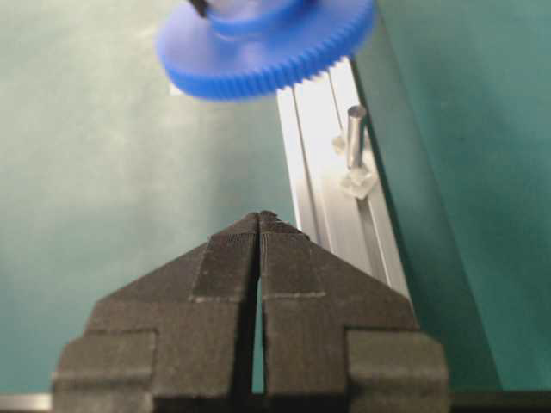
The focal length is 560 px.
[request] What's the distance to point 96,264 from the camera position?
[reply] 39.1 cm
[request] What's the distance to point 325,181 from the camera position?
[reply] 38.1 cm
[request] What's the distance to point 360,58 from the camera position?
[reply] 46.3 cm
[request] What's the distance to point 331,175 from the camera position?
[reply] 38.2 cm
